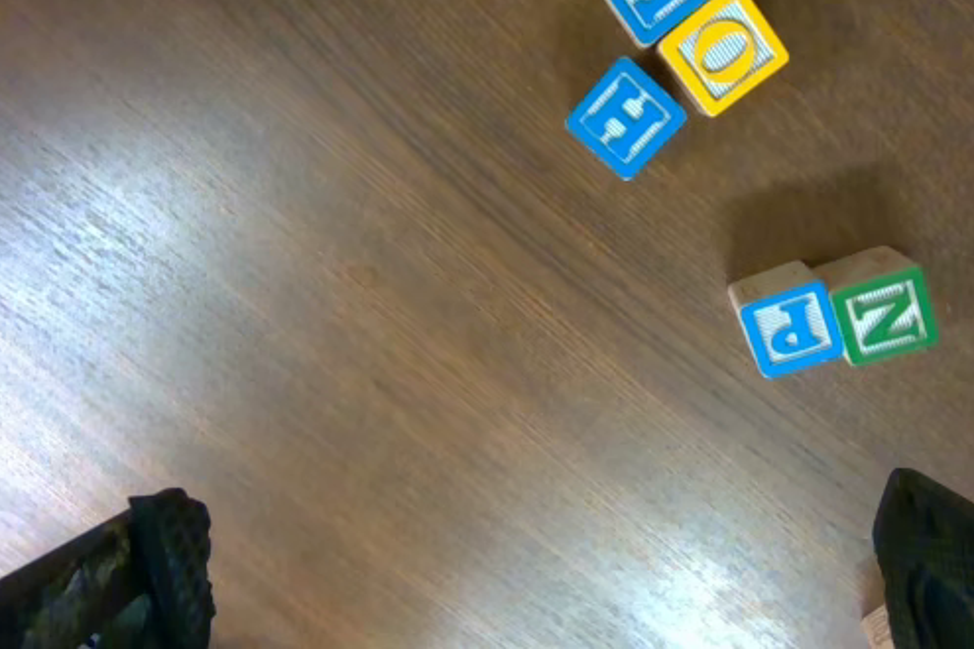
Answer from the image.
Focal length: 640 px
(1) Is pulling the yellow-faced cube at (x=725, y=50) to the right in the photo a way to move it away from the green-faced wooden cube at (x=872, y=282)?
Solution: No.
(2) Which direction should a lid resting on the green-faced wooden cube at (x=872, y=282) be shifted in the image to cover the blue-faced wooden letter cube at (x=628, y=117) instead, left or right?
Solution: Left.
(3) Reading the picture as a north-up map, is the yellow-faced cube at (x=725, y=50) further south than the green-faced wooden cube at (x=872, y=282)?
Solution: No.
